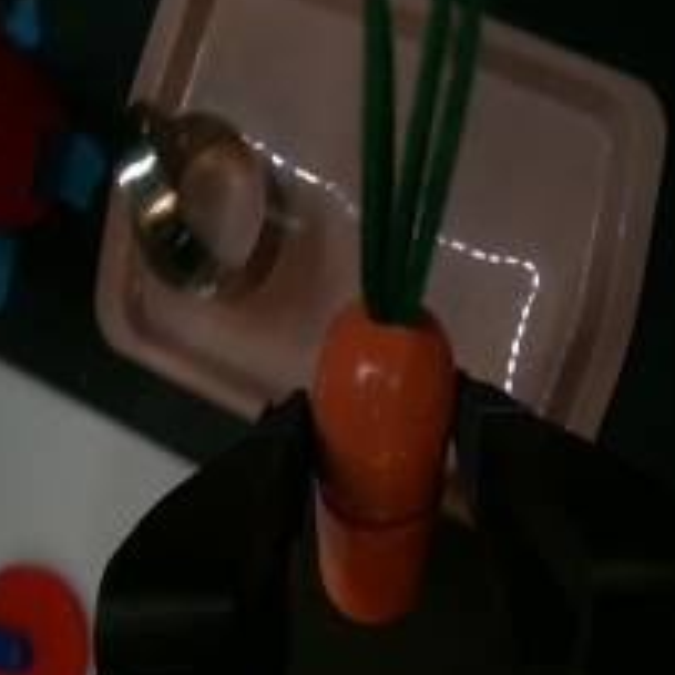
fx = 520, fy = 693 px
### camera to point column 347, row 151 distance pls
Approximately 24.7 cm.

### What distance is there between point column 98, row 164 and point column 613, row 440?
It comes to 27.0 cm.

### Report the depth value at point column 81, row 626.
26.6 cm.

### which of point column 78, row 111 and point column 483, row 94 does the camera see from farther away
Point column 78, row 111 is the farther one.

